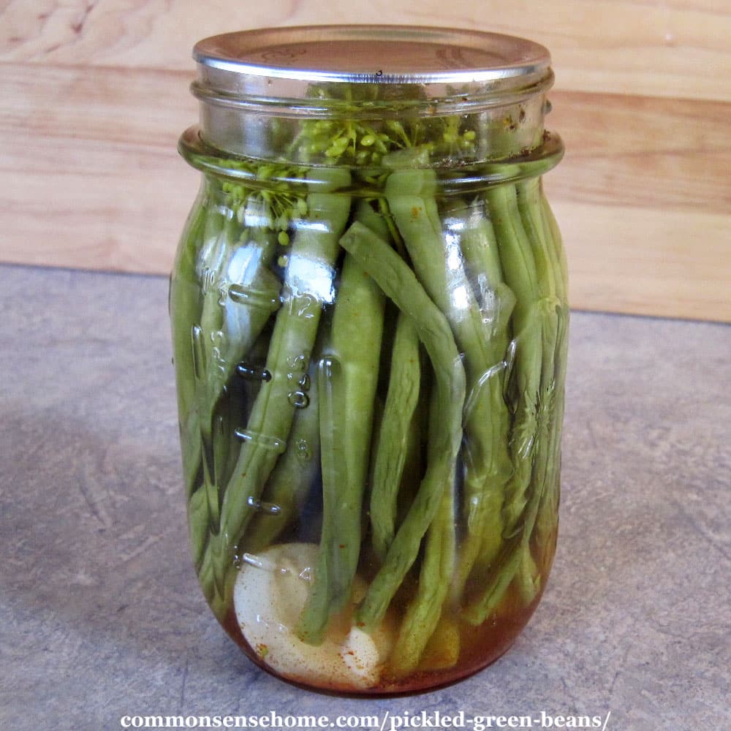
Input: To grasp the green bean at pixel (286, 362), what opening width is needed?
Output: 0.7 cm.
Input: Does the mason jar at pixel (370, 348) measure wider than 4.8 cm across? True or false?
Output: True.
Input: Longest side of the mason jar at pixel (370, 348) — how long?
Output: 13.2 cm.
